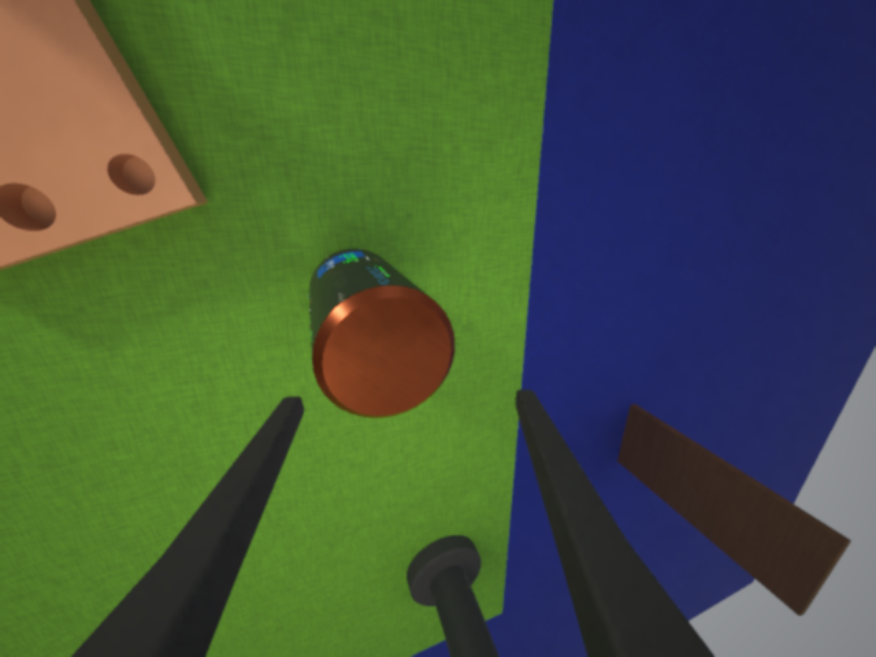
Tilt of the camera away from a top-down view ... 29 degrees
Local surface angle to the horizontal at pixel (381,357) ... 0 degrees
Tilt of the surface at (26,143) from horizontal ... 0 degrees
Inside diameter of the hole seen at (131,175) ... 1.9 cm
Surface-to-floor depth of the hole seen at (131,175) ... 1.6 cm
